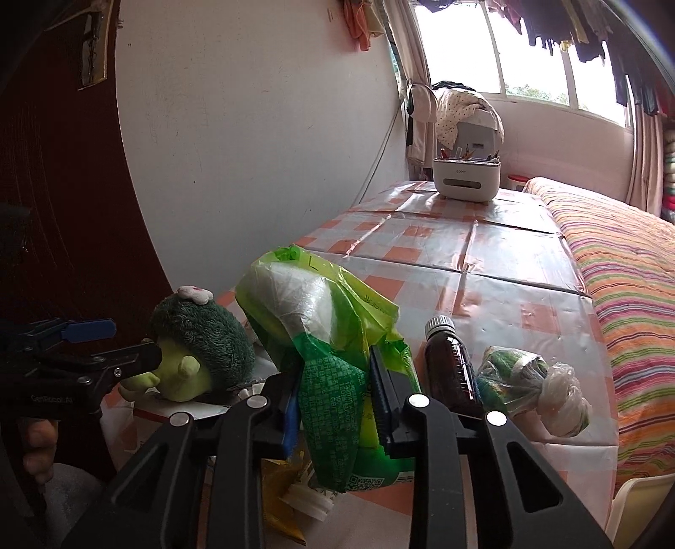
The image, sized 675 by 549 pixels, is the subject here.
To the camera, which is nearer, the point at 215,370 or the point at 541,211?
the point at 215,370

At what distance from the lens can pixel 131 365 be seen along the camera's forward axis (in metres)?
0.11

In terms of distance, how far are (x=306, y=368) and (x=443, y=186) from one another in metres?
0.73

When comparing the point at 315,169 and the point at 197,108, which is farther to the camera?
the point at 315,169

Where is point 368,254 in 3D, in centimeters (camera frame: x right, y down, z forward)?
(5.4, -5.7, 45.2)

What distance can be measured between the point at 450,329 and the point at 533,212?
1.960 feet

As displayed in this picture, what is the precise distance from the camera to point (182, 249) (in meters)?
0.52

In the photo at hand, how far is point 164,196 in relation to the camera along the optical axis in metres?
0.45

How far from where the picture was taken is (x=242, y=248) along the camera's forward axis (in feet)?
2.18

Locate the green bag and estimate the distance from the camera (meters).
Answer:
[333,338], 0.112 meters

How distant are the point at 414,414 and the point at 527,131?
108.44 inches

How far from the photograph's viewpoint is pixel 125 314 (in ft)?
0.92

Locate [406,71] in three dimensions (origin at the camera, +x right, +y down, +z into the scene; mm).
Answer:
(428, -1349, 1157)

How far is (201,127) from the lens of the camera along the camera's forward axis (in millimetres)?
464

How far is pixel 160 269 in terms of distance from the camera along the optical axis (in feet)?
1.03

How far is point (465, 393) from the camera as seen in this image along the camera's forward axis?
15.7cm

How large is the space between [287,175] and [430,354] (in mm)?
699

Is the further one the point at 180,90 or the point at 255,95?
the point at 255,95
